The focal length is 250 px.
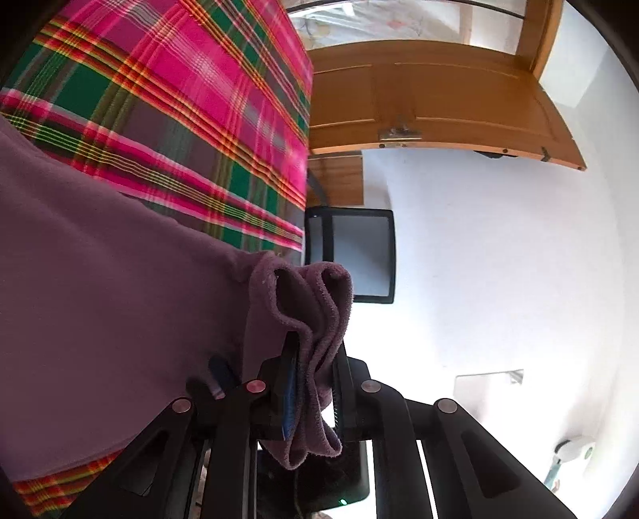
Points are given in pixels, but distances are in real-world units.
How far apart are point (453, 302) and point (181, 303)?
1.090 meters

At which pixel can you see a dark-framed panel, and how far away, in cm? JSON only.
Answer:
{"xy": [360, 256], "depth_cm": 104.0}

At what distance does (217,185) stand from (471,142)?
0.969 meters

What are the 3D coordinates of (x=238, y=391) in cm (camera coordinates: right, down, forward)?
(-2.8, 4.2, 7.4)

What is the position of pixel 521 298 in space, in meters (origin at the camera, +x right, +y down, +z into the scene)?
(0.962, 0.139, 0.859)

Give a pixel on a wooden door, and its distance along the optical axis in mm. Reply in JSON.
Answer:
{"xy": [439, 96], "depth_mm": 808}

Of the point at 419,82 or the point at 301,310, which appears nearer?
the point at 301,310

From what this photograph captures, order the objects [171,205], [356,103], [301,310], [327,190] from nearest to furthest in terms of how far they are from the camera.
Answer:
[301,310], [171,205], [356,103], [327,190]

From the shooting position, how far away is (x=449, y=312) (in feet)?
3.245

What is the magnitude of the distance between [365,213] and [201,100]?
903 mm

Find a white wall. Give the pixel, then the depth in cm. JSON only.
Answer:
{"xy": [499, 248], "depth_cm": 90.5}

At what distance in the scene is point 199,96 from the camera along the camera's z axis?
170 millimetres

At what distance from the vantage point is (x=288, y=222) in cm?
37.4

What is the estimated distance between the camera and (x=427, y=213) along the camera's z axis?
40.37 inches

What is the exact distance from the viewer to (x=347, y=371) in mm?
87

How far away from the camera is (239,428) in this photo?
5.7cm

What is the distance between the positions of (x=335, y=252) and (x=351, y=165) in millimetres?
467

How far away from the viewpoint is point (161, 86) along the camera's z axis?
0.412 ft

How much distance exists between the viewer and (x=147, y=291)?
14.0 centimetres

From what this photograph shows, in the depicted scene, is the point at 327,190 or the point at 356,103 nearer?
the point at 356,103

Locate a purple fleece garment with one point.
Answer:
(104, 311)
